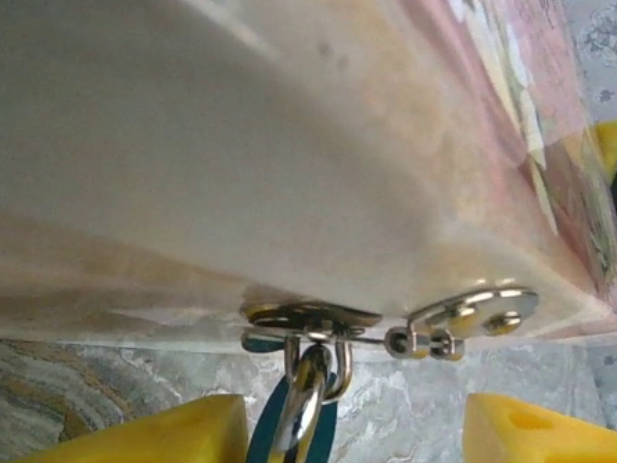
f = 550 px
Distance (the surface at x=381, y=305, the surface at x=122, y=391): 6 cm
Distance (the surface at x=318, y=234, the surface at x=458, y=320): 4 cm
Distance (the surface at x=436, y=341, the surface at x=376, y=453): 10 cm
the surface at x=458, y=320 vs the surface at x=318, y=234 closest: the surface at x=318, y=234
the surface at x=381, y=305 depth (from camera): 8 cm
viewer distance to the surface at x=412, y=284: 7 cm
